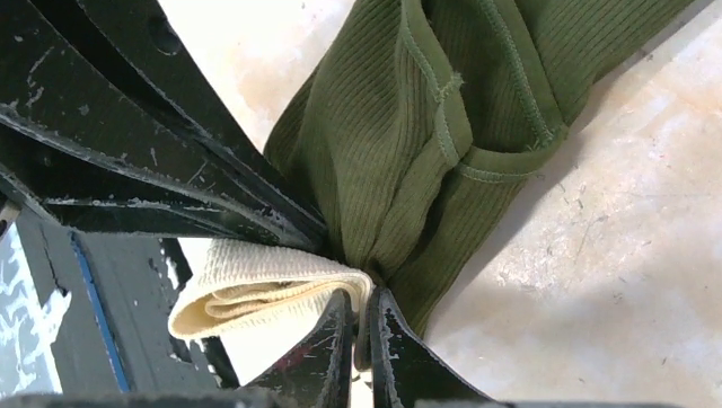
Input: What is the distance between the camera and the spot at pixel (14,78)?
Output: 8.8 centimeters.
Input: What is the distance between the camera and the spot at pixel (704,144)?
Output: 12.3 centimeters.
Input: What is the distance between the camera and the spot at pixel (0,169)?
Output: 11.3 centimeters.
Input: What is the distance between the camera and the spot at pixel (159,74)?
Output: 11.6 centimeters.
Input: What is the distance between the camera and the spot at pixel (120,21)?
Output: 10.6 centimeters.
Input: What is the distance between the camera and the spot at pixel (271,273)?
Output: 13.4 centimeters.
